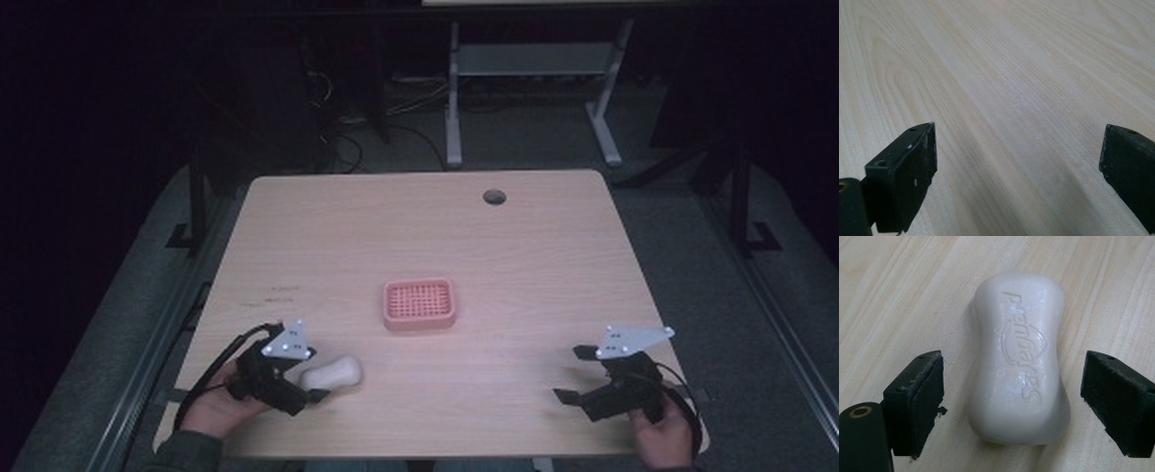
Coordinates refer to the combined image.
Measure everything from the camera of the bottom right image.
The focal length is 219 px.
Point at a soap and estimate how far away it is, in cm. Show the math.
Location: (1020, 356)
Edges: (1018, 273), (1018, 444)
Size in pixels = 444 - 273 = 171 px
Real size ≈ 8.8 cm
Distance from the camera = focal length * real size / size in pixels = 219 * 8.8 / 171 = 11.3 cm
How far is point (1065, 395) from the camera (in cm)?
10.8
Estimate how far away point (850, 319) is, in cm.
14.7
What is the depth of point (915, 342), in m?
0.141
